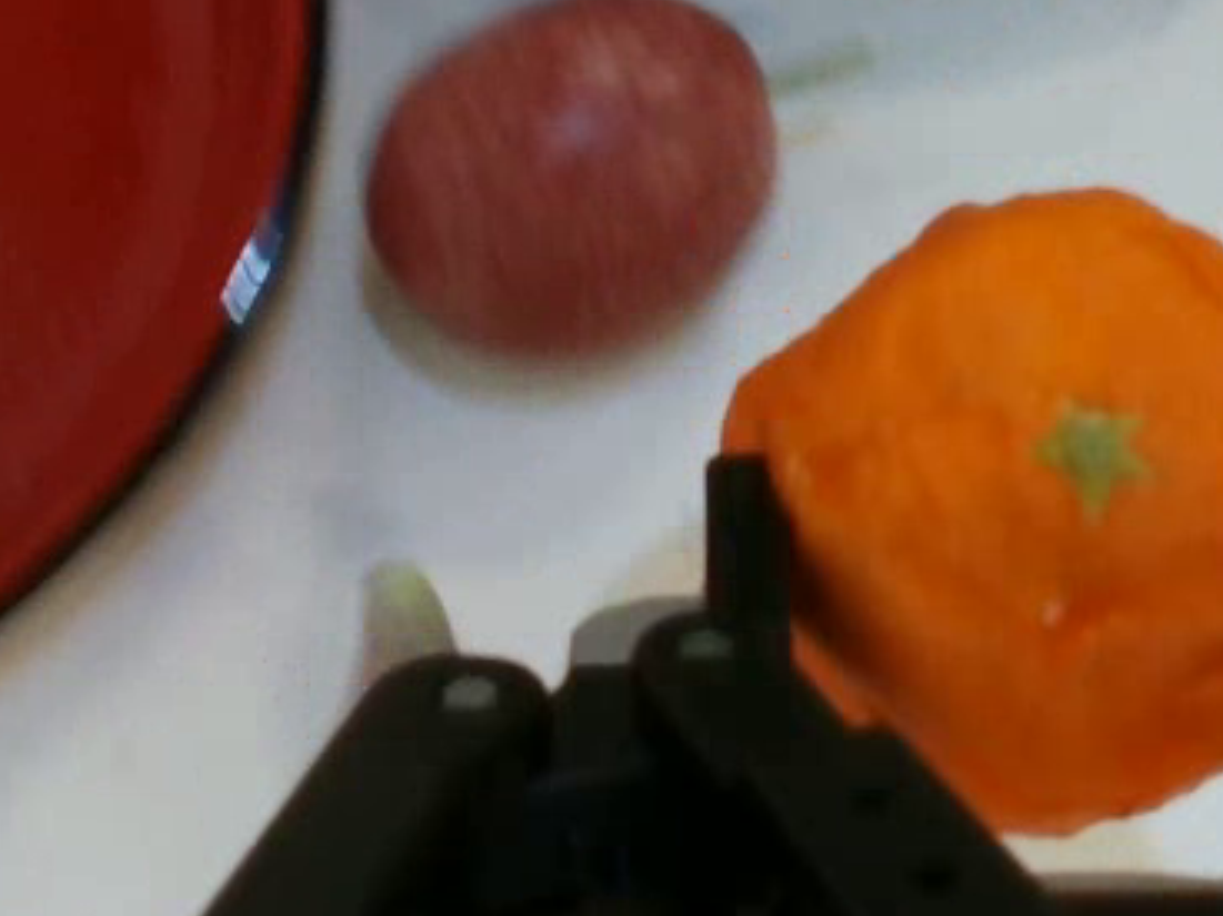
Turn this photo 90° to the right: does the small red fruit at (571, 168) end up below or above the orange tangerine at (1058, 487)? Above
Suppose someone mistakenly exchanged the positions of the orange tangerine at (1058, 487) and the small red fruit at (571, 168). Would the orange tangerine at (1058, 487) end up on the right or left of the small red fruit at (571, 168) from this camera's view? Left
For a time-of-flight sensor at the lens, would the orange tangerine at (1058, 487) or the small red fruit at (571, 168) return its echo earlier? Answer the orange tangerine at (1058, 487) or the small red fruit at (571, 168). The orange tangerine
